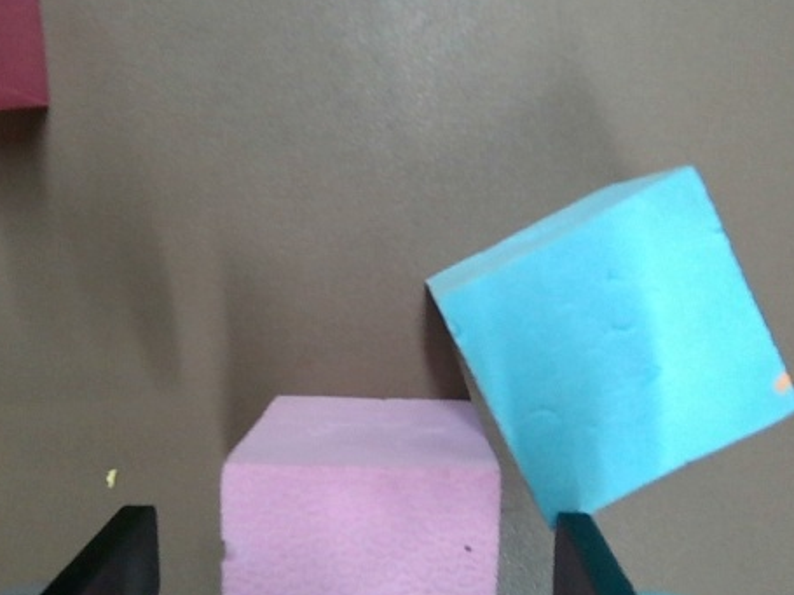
(1) From the camera's view, which side of the pale pink foam cube at pixel (360, 545) faces away from the tilted teal-blue cube at pixel (613, 363), right or left, so a sideways reach there won't hit the tilted teal-blue cube at pixel (613, 363)?
Solution: left
(2) In a frame centered on the pale pink foam cube at pixel (360, 545) with image x pointing right, is the x coordinate of the tilted teal-blue cube at pixel (613, 363) positive or negative?
Solution: positive
